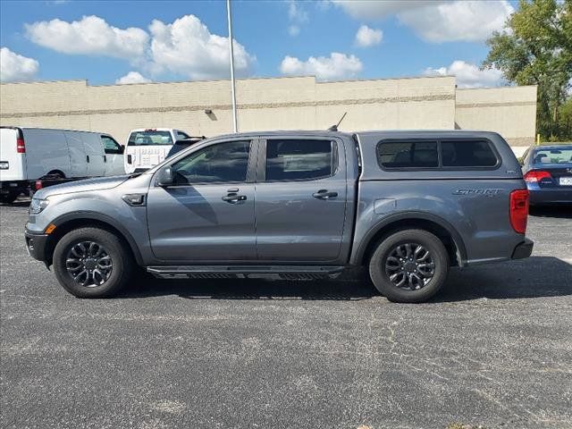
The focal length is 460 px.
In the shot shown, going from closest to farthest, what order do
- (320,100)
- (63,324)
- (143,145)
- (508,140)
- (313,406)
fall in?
(313,406), (63,324), (143,145), (320,100), (508,140)

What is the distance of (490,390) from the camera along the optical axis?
309 cm

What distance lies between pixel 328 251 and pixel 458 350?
1.60 metres

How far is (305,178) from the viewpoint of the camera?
4.79 m

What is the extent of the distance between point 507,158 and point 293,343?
2851 millimetres

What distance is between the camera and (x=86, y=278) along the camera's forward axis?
5055mm

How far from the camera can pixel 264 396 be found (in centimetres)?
305

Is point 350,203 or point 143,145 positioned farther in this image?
point 143,145

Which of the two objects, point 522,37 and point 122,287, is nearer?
point 122,287

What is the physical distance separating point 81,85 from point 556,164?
32782 mm

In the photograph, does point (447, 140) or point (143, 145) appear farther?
point (143, 145)

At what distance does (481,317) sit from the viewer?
4.38m

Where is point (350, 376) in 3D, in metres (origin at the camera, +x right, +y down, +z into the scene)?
(0.46, 1.15, 3.29)

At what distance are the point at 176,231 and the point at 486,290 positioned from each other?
3.50 metres

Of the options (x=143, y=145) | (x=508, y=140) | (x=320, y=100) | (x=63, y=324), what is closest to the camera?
(x=63, y=324)

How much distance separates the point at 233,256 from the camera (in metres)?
4.84

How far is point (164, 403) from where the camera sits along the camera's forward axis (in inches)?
118

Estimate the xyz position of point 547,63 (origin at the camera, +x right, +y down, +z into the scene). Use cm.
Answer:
(2464, -1428, 4366)

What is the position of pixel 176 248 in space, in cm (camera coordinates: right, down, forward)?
(-115, 36, 488)

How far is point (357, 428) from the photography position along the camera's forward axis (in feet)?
8.85

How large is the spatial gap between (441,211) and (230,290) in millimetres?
2489

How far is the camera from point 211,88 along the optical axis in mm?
33281

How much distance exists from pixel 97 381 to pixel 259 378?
1149mm
